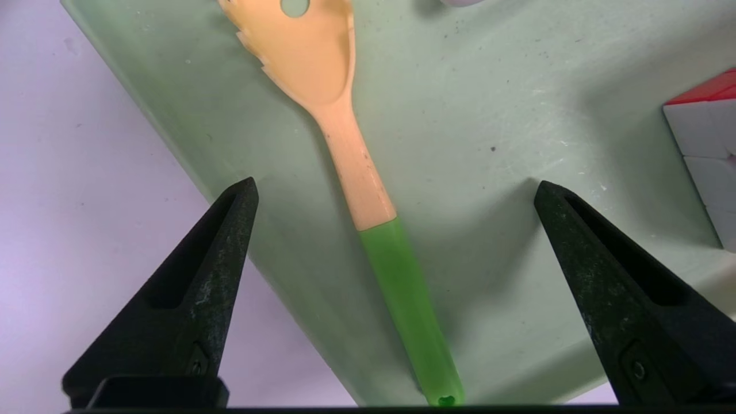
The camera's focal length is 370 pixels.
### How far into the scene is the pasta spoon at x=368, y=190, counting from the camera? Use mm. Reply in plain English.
Measured from the camera, the pasta spoon at x=368, y=190 is 127 mm away.

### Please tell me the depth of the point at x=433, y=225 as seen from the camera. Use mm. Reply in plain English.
In camera coordinates, the point at x=433, y=225 has a depth of 138 mm.

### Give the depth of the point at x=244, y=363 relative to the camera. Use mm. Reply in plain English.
The distance from the camera to the point at x=244, y=363 is 150 mm.

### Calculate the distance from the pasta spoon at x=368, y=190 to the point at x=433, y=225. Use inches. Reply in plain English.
The pasta spoon at x=368, y=190 and the point at x=433, y=225 sit about 1.2 in from each other.

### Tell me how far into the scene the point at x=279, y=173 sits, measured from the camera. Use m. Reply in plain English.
Seen from the camera, the point at x=279, y=173 lies at a depth of 0.133 m.

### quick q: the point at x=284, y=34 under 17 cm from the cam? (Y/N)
Y

